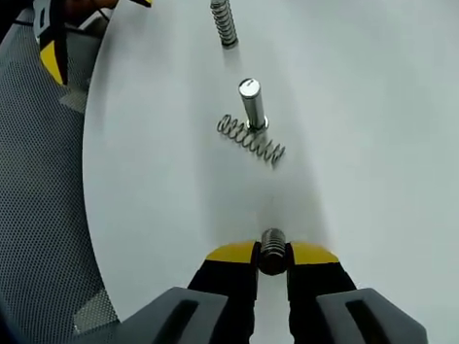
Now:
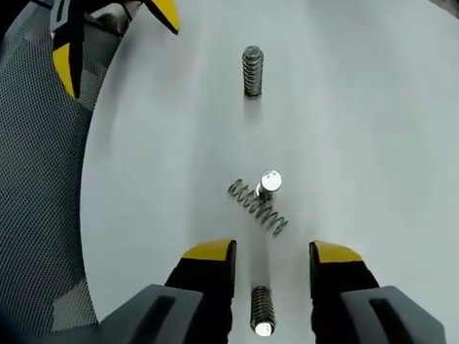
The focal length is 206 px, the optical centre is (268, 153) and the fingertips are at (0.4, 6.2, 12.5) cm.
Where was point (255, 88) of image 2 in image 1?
[230, 36]
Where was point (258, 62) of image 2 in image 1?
[225, 8]
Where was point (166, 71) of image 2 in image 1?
[148, 49]
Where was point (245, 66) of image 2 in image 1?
[215, 17]
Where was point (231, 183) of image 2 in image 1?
[219, 120]
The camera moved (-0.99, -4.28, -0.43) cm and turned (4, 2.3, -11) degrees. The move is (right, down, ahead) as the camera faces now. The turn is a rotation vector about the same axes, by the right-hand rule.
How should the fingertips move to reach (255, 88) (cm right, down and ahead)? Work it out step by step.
Match in image 1: (230, 36)
Lens distortion: too large to triangulate
Depth ≈ 17.5 cm
Right of the camera ≈ -1.2 cm
Down from the camera ≈ -5.7 cm
From the fingertips = (right, down, depth) - fingertips = (-1.2, -5.7, 17.5) - (0.4, 6.2, 12.5) = (-1.6, -11.9, 5.0) cm
Between the fingers? no
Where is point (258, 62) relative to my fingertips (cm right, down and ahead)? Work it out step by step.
Match in image 1: (225, 8)
Lens distortion: too large to triangulate
Depth ≈ 14.2 cm
Right of the camera ≈ -0.8 cm
Down from the camera ≈ -6.7 cm
From the fingertips = (right, down, depth) - fingertips = (-0.8, -6.7, 14.2) - (0.4, 6.2, 12.5) = (-1.2, -12.9, 1.7) cm
Between the fingers? no
